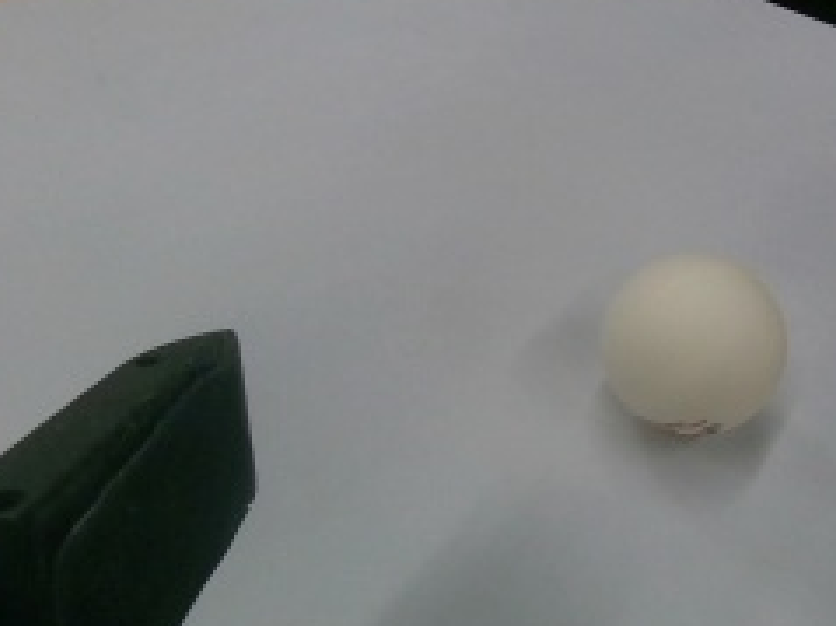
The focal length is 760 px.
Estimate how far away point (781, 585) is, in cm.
15.3
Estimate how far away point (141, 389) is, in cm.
6.8
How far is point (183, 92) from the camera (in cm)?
25.8
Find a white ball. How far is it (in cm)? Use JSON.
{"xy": [690, 330], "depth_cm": 15.3}
